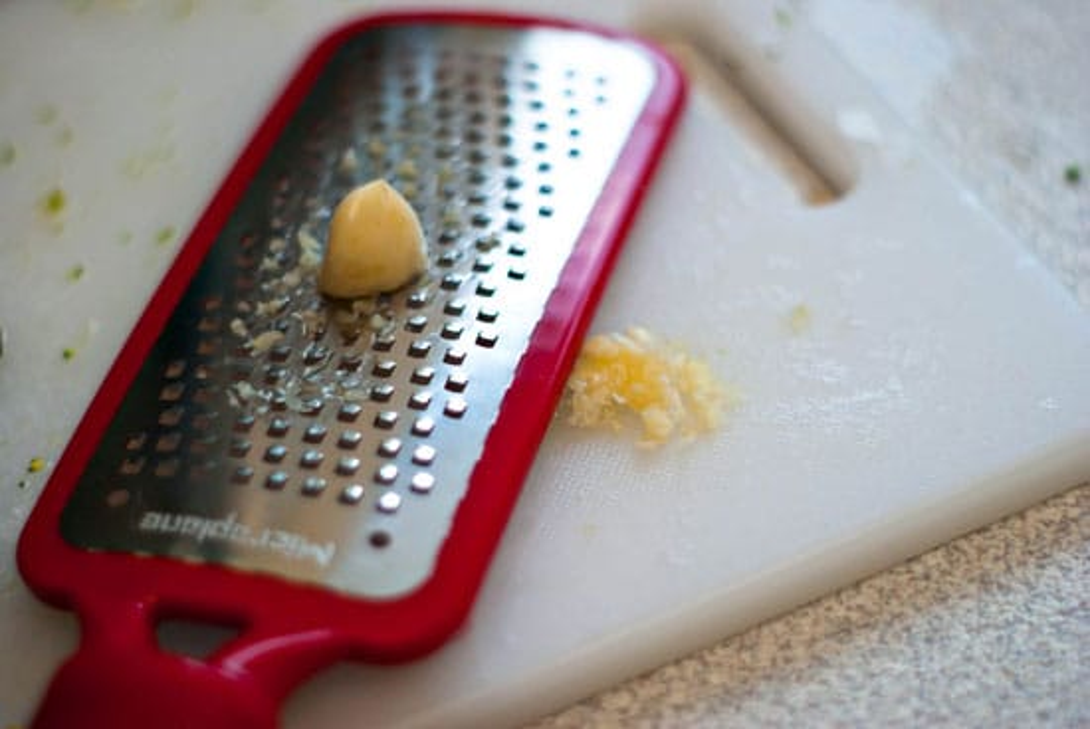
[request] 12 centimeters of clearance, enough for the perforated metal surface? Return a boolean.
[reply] True
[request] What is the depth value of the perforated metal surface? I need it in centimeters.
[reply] 34.1 centimeters
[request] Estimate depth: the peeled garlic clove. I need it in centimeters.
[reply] 34.7 centimeters
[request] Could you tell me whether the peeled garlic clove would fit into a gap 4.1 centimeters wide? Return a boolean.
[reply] True
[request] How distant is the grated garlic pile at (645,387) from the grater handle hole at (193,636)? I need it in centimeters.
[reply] 9.1 centimeters
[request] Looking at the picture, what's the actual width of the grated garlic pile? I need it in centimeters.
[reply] 2.0 centimeters
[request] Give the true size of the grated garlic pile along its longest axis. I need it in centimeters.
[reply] 2.9 centimeters
